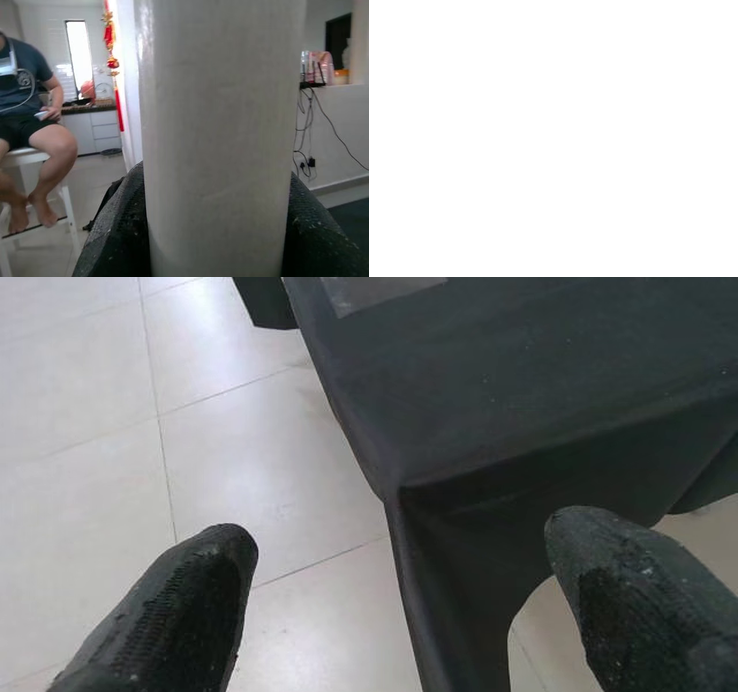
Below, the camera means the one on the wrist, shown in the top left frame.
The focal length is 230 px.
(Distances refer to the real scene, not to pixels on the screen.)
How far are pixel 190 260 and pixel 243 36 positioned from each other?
0.054 metres

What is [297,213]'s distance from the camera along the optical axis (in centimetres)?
6.1

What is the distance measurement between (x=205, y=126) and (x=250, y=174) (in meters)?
0.015

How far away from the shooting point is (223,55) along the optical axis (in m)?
0.053

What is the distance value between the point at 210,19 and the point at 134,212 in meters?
0.051

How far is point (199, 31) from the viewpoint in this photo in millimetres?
52

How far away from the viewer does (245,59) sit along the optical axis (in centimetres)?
5.3

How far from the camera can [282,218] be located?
5.7 centimetres

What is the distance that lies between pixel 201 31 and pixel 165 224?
0.045m

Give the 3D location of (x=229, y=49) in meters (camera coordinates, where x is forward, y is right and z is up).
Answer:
(0.052, 0.010, 0.019)

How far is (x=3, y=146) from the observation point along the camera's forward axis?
98.9 centimetres

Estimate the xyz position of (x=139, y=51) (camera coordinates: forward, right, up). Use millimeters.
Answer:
(60, -12, 22)

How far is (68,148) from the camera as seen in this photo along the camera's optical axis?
108.6cm

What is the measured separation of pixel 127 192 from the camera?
67 mm

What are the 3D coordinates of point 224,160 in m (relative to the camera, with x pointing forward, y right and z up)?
(0.053, 0.009, -0.005)

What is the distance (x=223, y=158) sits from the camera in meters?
0.053

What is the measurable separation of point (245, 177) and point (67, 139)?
1.194 meters

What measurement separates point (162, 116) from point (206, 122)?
11mm
